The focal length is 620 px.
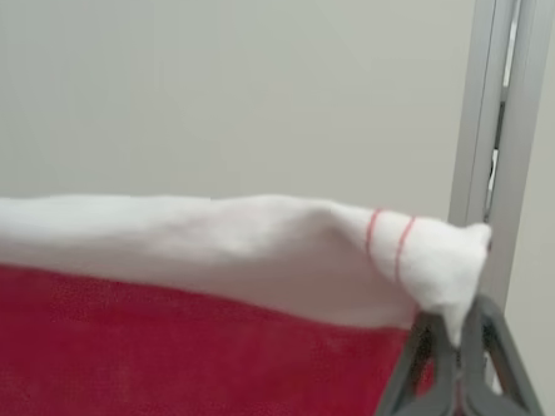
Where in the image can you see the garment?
[26, 411]

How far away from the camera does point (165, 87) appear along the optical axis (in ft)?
2.400

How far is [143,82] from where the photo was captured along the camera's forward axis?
29.24 inches

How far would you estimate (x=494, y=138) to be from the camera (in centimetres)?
59.1

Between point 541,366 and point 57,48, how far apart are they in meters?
0.634

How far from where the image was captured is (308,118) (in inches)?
26.17

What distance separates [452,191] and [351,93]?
5.63 inches

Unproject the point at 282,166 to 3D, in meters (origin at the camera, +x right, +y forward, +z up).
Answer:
(0.007, 0.683, 0.044)

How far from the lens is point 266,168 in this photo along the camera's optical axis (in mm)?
692

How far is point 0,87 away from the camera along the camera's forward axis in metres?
0.822

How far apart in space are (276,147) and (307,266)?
587 millimetres

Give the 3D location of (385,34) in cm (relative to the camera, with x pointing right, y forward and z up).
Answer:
(10.6, 62.0, 17.2)

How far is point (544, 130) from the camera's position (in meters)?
0.564

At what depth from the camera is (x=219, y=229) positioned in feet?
0.328
